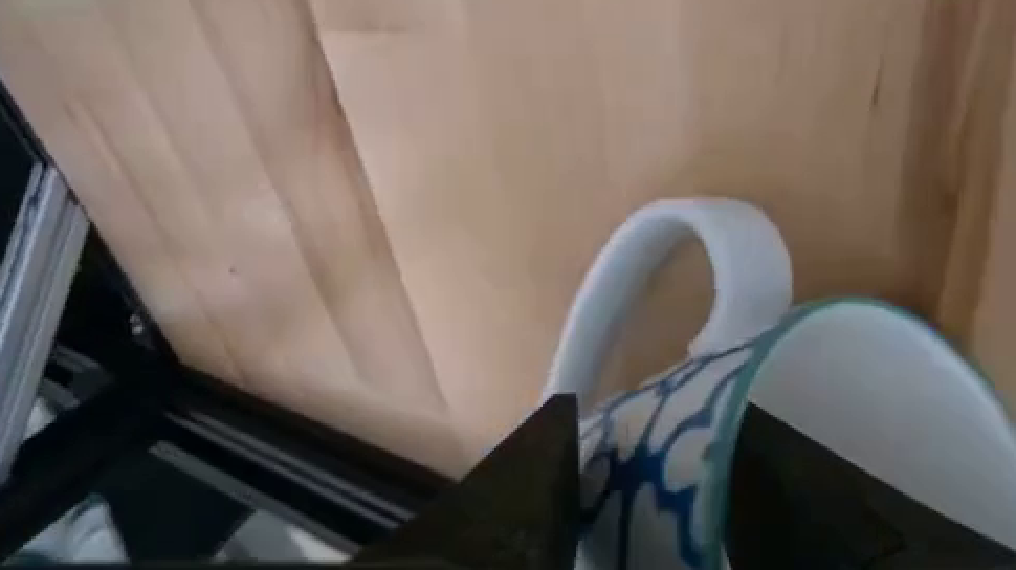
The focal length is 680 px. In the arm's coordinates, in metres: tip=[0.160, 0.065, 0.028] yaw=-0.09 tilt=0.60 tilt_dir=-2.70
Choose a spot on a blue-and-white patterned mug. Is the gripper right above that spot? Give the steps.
Blue-and-white patterned mug: at (887, 392)
Spot straight below the gripper: (749, 279)
Offset right in the picture ≈ 0.032 m
Offset up in the picture ≈ -0.005 m
Picture right, in the arm's axes = (cos(yaw), sin(yaw)) = (cos(-0.09), sin(-0.09)) = (0.996, -0.090)
Picture up, in the arm's axes = (-sin(yaw), cos(yaw)) = (0.090, 0.996)
Move = offset right × picture right + offset up × picture up = 0.032 × (0.996, -0.090) + (-0.005) × (0.090, 0.996) = (0.031, -0.008) m
Goal = tip + move = (0.160, 0.065) + (0.031, -0.008) = (0.191, 0.057) m
Length of the move = √(0.031² + (-0.008)²) = 0.032 m
Lined up (within 0.02 m)? 0.032 ≥ 0.02, so no
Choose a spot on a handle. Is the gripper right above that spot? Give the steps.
Handle: at (677, 258)
Spot straight below the gripper: (749, 279)
Offset right in the picture ≈ -0.016 m
Offset up in the picture ≈ 0.001 m
Picture right, in the arm's axes = (cos(yaw), sin(yaw)) = (cos(-0.09), sin(-0.09)) = (0.996, -0.090)
Picture up, in the arm's axes = (-sin(yaw), cos(yaw)) = (0.090, 0.996)
Move = offset right × picture right + offset up × picture up = -0.016 × (0.996, -0.090) + 0.001 × (0.090, 0.996) = (-0.016, 0.002) m
Goal = tip + move = (0.160, 0.065) + (-0.016, 0.002) = (0.144, 0.067) m
Length of the move = √((-0.016)² + 0.002²) = 0.016 m
Lined up (within 0.02 m)? 0.016 < 0.02, so yes
